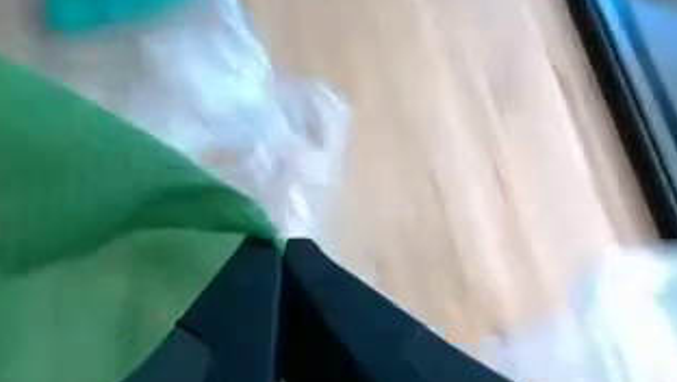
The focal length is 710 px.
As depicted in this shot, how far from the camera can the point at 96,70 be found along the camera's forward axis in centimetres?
41.5

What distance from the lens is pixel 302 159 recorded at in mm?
489

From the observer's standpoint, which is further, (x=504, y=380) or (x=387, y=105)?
(x=387, y=105)

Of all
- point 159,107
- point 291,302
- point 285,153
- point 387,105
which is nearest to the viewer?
point 291,302

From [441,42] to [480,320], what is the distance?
24.1 centimetres

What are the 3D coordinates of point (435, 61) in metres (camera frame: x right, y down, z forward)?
(0.078, -0.108, 0.602)

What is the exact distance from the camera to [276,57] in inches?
20.34

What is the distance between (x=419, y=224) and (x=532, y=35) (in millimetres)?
270

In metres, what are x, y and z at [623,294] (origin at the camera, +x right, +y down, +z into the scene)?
(0.217, 0.079, 0.599)

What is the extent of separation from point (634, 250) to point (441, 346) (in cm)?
59.9

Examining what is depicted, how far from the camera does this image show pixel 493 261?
542 mm

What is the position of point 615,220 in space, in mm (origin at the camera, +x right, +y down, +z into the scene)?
(224, 23, 632)

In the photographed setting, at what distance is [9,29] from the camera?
16.19 inches

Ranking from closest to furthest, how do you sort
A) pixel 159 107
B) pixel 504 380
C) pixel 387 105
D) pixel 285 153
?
1. pixel 504 380
2. pixel 159 107
3. pixel 285 153
4. pixel 387 105

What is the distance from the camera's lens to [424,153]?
0.55 m

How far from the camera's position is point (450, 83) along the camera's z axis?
23.62 inches

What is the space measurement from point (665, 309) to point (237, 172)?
1.226 feet

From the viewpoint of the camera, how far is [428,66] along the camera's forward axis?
1.956 ft

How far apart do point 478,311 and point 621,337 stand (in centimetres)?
13.2

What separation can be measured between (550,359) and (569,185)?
0.16m

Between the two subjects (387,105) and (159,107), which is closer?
(159,107)

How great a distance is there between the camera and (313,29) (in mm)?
546
